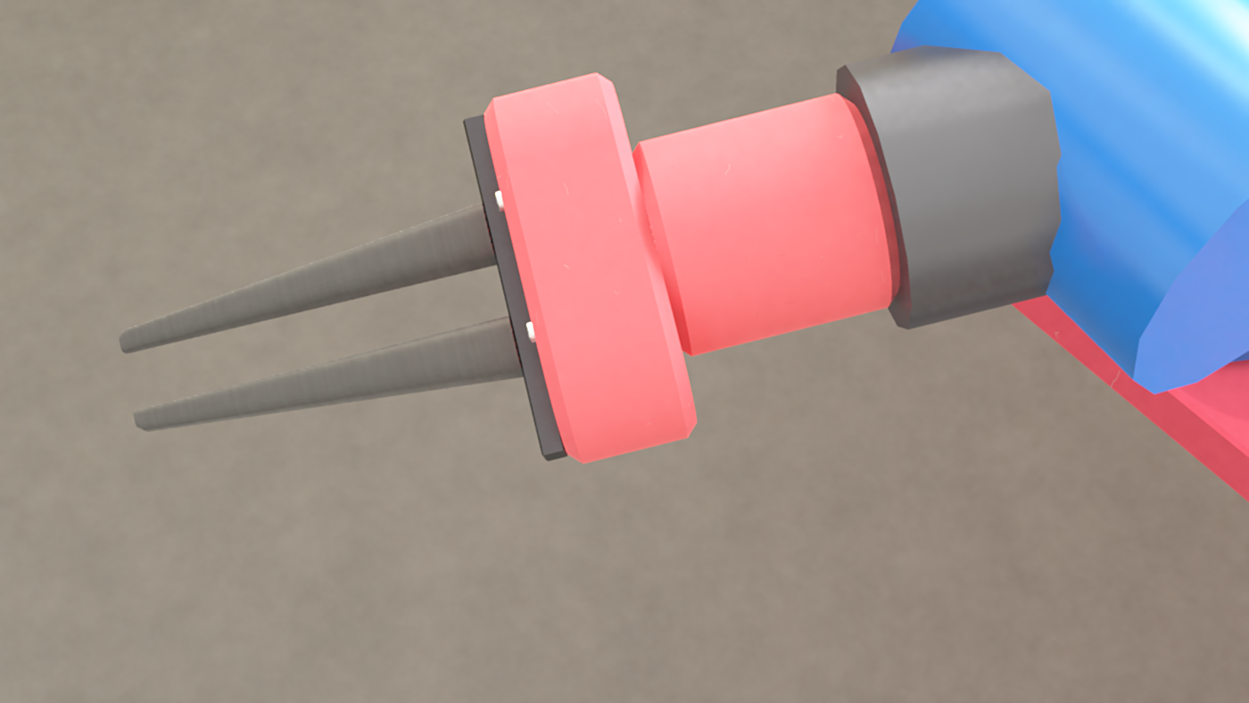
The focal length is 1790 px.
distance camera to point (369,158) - 1.98 metres
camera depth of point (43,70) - 2.05 metres
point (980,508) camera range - 1.72 metres
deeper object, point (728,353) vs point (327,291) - point (728,353)
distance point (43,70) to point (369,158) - 0.41 metres
